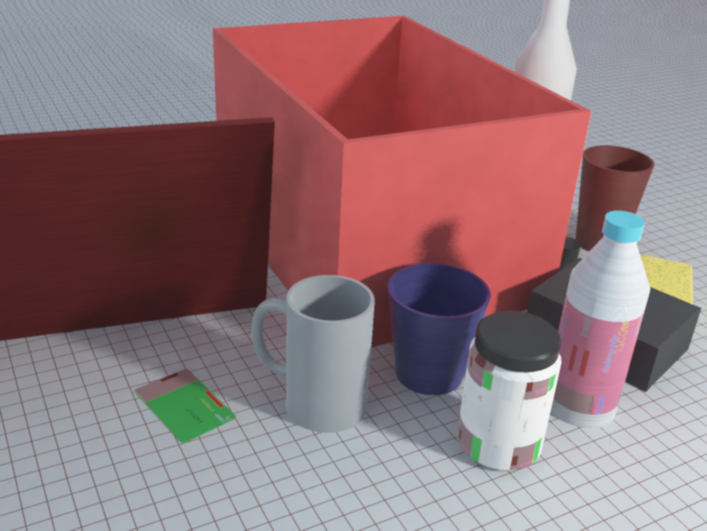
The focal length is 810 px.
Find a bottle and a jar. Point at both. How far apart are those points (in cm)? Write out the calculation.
Bottle: pixel (601, 324), depth ~ 65.8 cm
Jar: pixel (509, 389), depth ~ 61.4 cm
Difference across the image ~ 9.5 cm
Depth difference = 65.8 - 61.4 = 4.4 cm
Distance = sqrt(difference across the image**2 + depth difference**2) = sqrt(9.5**2 + 4.4**2) = 10.5 cm
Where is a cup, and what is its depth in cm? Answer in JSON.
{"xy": [609, 188], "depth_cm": 93.2}
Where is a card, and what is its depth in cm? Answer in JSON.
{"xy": [185, 405], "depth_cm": 71.1}
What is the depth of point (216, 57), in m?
0.970
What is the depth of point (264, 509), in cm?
61.5
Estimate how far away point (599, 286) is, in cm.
64.9
